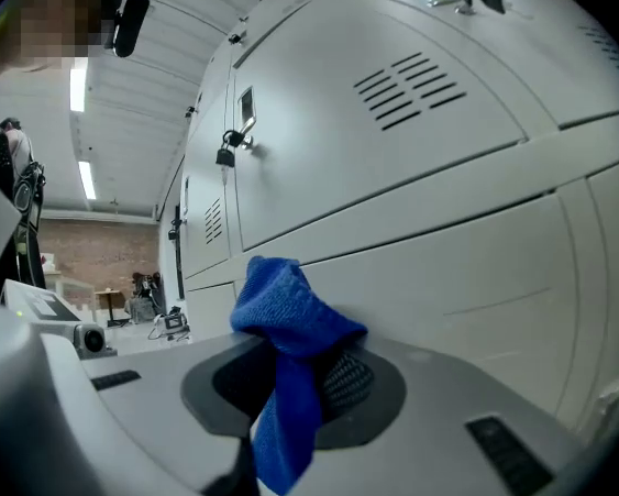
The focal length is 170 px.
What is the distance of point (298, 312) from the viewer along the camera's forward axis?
0.080 meters

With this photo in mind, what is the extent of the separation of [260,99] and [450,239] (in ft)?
0.911

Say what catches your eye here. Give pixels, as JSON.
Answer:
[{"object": "blue cloth", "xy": [291, 308]}]

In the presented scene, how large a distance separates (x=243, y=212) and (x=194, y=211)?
0.218 metres

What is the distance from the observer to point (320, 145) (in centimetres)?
12.8

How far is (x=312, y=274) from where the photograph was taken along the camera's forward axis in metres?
0.130

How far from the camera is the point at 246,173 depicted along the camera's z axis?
19.0 cm

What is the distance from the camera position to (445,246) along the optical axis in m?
0.080

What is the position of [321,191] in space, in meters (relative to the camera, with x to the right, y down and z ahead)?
(0.010, -0.044, 0.128)

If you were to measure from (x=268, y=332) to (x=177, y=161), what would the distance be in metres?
3.836

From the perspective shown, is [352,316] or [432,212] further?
[352,316]

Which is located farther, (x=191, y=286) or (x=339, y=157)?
(x=191, y=286)

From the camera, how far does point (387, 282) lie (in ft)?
0.325

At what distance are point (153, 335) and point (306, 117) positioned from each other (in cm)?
281.4

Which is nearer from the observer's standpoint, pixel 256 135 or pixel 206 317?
pixel 256 135

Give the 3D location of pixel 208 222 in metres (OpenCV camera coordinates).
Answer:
(-0.177, -0.045, 0.259)

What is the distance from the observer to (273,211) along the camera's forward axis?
0.159 meters

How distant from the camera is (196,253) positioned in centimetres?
29.7
